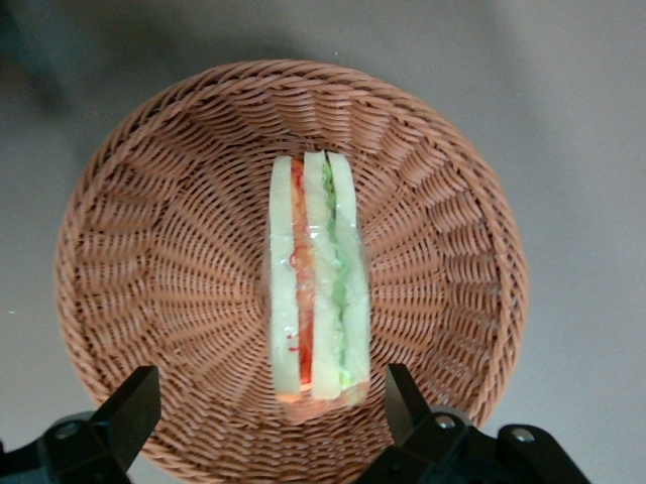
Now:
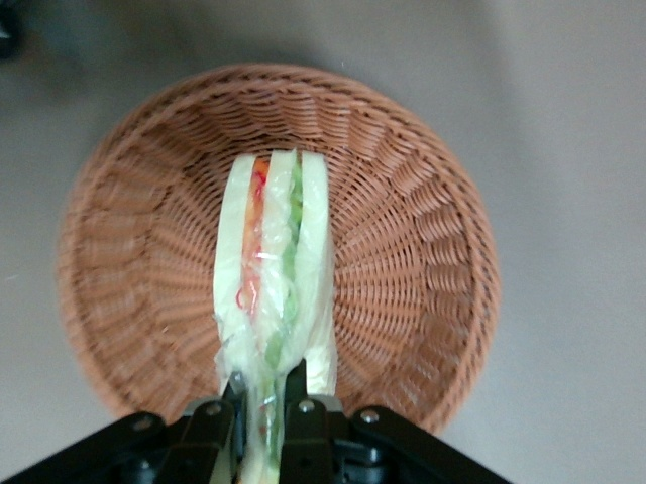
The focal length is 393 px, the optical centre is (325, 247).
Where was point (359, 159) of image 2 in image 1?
[364, 153]
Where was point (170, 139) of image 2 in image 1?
[160, 151]
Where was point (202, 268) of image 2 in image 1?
[209, 283]
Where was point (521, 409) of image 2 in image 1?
[555, 397]
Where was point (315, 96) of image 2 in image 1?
[311, 90]
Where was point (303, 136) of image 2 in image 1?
[301, 134]
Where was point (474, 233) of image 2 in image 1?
[495, 220]
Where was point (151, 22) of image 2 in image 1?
[128, 28]
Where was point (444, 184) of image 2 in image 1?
[458, 170]
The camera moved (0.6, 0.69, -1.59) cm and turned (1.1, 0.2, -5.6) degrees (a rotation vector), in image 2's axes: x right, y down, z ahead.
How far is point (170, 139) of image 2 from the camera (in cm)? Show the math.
Match in image 1: (160, 151)
Lens distortion: small
Without the rotation = (160, 151) rotated by (-1.1, -0.2, 5.6) degrees = (169, 143)
Parallax in y = 143 - 139 = 4 px, too small to triangulate
Depth by eye ~ 25.8 cm
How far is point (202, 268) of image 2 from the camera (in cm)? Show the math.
Match in image 1: (209, 283)
Lens distortion: small
Without the rotation = (209, 283) rotated by (-1.1, -0.2, 5.6) degrees = (204, 279)
Parallax in y = 279 - 268 = 11 px
Pixels from centre = 279 - 247 = 32 px
Depth = (focal length * move down - pixels from centre * move ahead) / parallax = (393 * 0.69 - 32 * (-1.59)) / 11 = (271.17 - (-50.88)) / 11 = 322.05 / 11 = 29.3 cm
